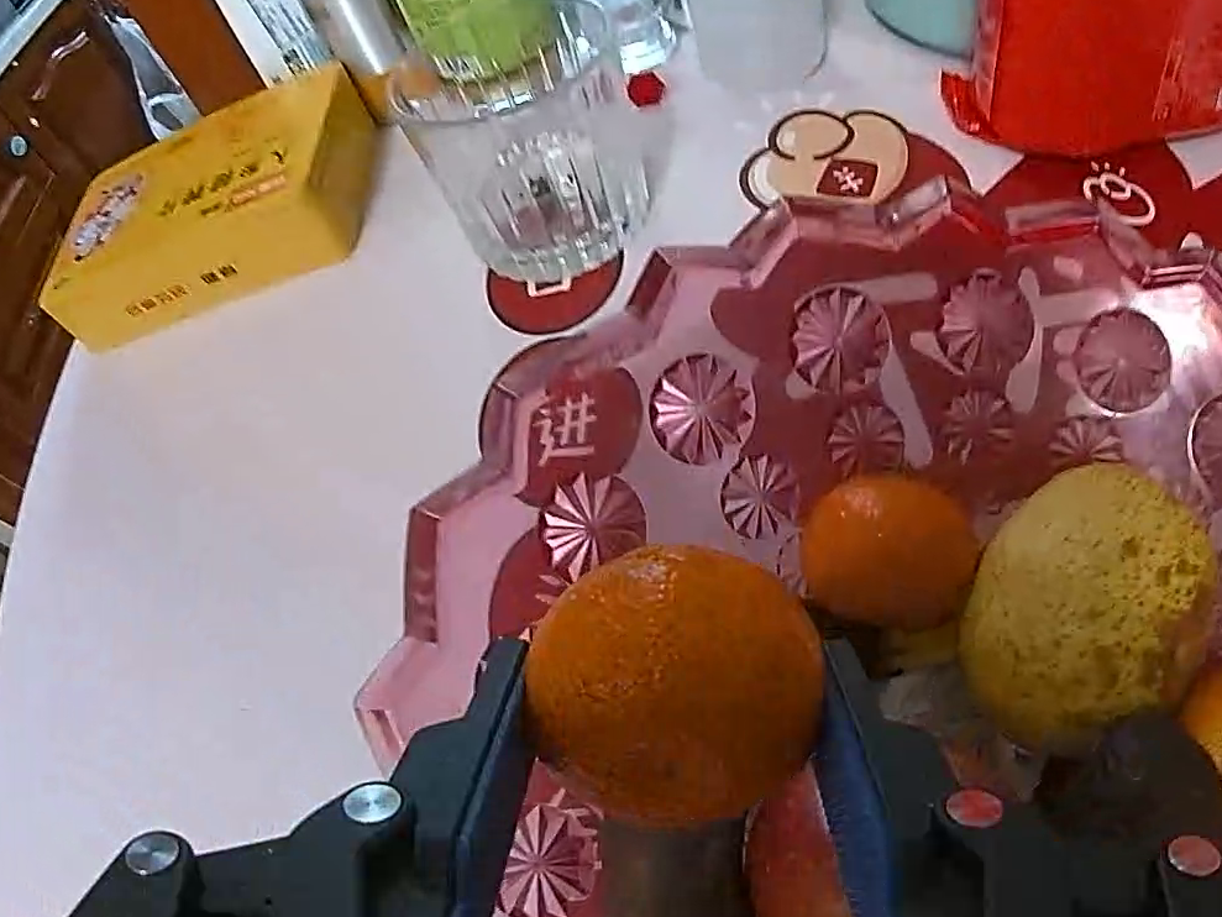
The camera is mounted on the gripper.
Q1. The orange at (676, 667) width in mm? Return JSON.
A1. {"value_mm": 42}

